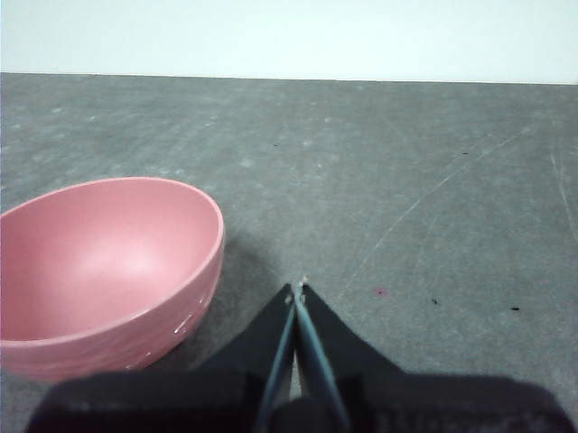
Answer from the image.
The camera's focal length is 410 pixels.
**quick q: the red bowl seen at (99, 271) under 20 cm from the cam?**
no

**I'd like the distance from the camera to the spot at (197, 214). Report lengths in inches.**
10.6 in

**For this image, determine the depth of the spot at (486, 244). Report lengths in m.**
0.336 m

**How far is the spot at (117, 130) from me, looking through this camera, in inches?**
22.2 in

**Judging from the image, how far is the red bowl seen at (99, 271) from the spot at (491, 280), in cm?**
28.4 cm

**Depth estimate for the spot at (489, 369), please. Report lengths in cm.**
24.0 cm

